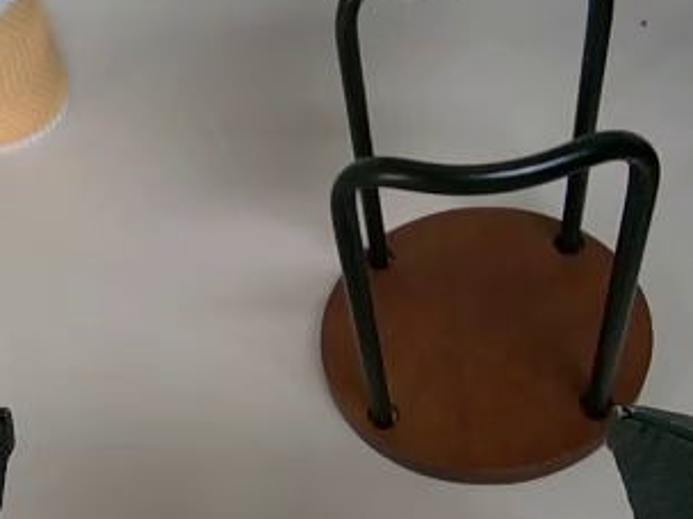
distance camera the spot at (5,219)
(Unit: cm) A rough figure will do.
Its depth is about 37 cm.
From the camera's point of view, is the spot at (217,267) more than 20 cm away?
Yes.
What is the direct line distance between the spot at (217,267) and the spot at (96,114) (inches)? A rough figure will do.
Somewhere around 4 in.
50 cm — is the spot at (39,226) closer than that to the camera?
Yes.
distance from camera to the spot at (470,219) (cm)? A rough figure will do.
Depth: 33 cm.
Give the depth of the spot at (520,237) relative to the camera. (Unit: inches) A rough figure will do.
13 in from the camera.
